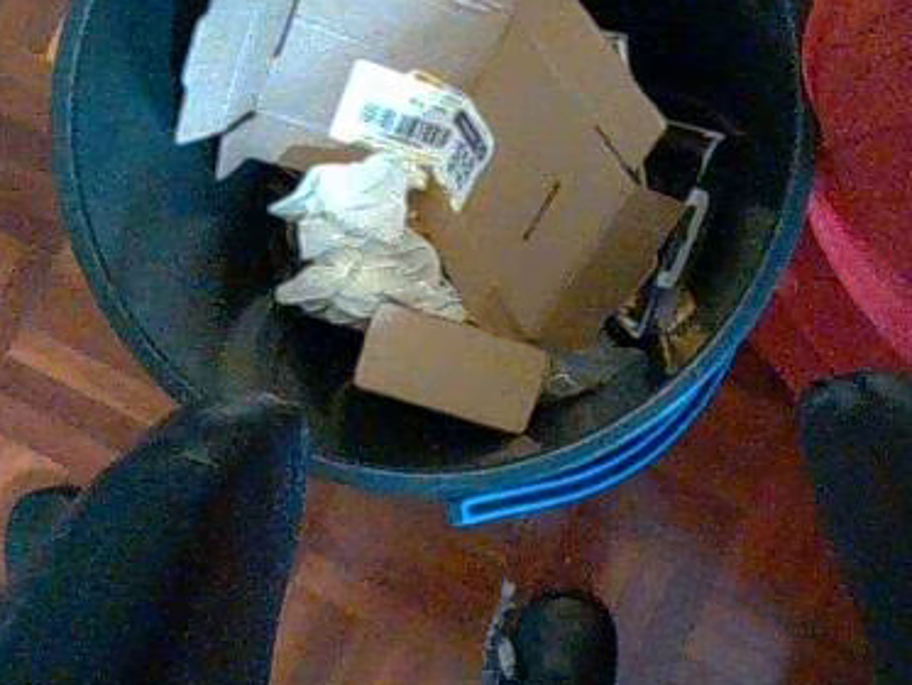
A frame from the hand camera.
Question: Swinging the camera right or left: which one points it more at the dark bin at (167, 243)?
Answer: Left.

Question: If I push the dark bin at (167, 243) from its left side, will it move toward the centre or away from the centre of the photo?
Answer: Toward the centre.

